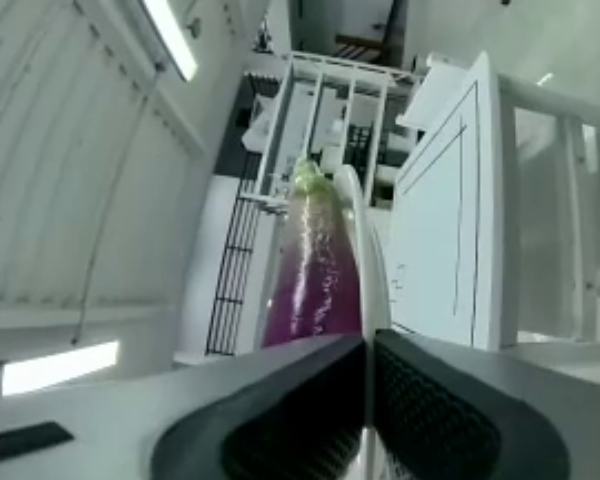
ok so the table @ (450,203) and the surface at (565,363), which one is further away from the camera in this shot
Answer:
The more distant is the table @ (450,203).
What's the depth of the surface at (452,290) in this frame? Answer in metres.
Answer:
It's about 0.58 meters away.
Estimate the real-world distance between the surface at (167,263) and the table @ (450,203). Answer in metres.
Answer:
Approximately 3.96 meters.
Please tell me the depth of the surface at (318,105) as seen from the camera. Answer in metres.
Answer:
It's about 4.04 meters away.
How far does the surface at (167,263) lie from the point of view of this shot? Answer in metres.
Answer:
Close to 4.10 meters.
what is distance of the surface at (121,150) to the camera
Answer in metres.
Answer:
2.80 meters from the camera.
Depth of the surface at (207,258) from the viewer? Answer in metres.
Answer:
That's 7.06 meters.
